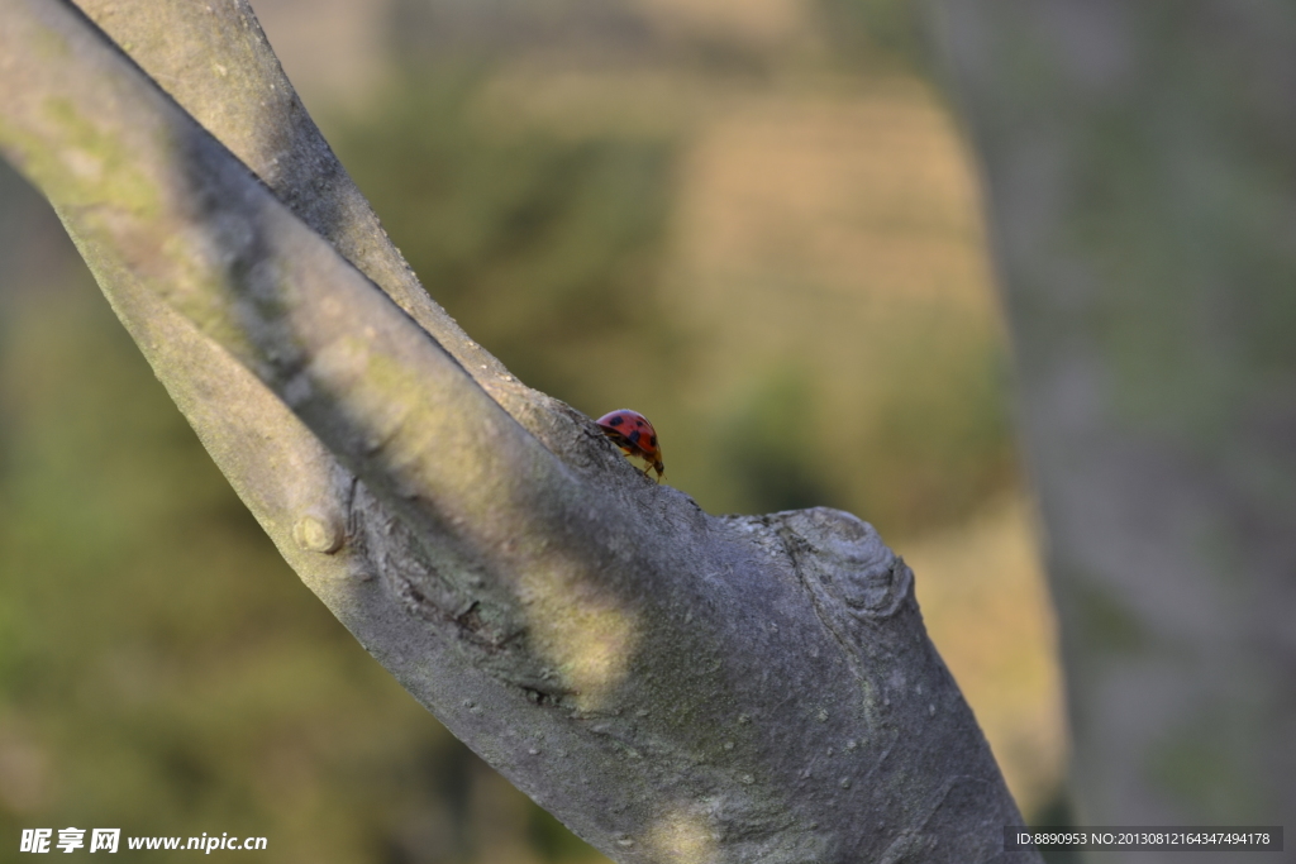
est. length of the knot on branch seen at 846,562 = 0.5 inches
the knot on branch seen at 846,562 depth from viewpoint = 4.6 inches
